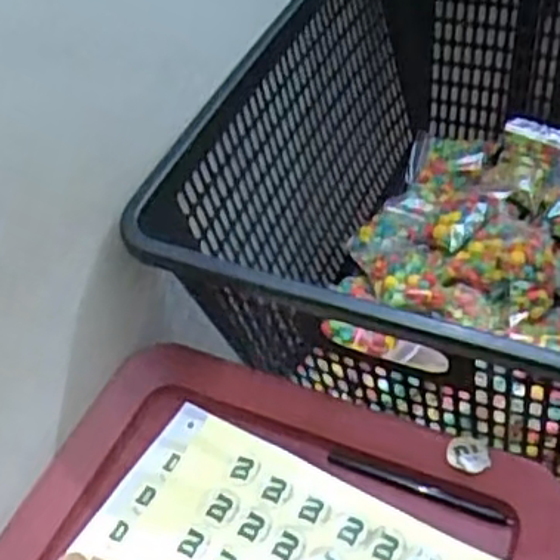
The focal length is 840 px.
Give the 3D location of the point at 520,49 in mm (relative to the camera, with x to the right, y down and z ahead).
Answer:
(286, -274, 960)

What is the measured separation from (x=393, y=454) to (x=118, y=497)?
207mm

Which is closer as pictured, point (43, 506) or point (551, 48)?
point (43, 506)

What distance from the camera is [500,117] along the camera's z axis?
1.043 metres

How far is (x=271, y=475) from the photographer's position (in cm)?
63.8

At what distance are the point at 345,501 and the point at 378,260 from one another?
1.125 ft

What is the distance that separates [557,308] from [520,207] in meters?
0.130

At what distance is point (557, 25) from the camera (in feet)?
3.017

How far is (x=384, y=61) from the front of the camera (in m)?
0.985

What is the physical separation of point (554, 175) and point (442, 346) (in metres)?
0.506

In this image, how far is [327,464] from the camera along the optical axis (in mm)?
636

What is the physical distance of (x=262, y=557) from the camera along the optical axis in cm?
59.9

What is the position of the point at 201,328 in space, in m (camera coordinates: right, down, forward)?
(-0.066, 0.041, 0.745)

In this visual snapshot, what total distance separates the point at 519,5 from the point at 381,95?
0.192 m

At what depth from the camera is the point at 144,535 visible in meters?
0.630

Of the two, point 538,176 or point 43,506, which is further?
point 538,176

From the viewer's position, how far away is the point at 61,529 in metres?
0.640

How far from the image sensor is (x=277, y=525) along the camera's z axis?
612 mm

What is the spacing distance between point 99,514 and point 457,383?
27.9cm

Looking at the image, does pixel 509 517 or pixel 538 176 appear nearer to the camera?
pixel 509 517

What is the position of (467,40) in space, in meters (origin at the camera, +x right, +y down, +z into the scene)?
(0.226, -0.289, 0.980)
